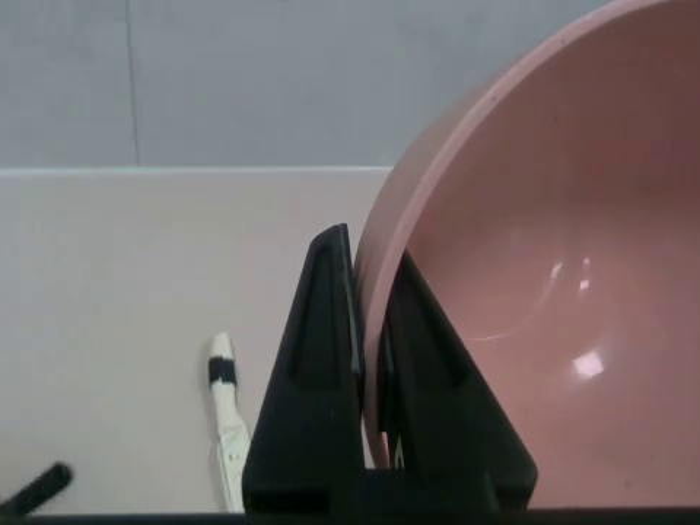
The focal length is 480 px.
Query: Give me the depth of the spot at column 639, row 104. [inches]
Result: 5.0 in or so.
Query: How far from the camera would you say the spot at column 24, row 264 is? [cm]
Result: I'd estimate 41.7 cm.
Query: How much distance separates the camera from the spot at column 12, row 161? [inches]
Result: Depth: 20.0 in.
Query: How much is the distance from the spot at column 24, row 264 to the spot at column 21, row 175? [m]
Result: Approximately 0.140 m.
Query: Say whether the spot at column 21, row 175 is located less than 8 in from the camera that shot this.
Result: no
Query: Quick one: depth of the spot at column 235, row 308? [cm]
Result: It's 44.9 cm away.
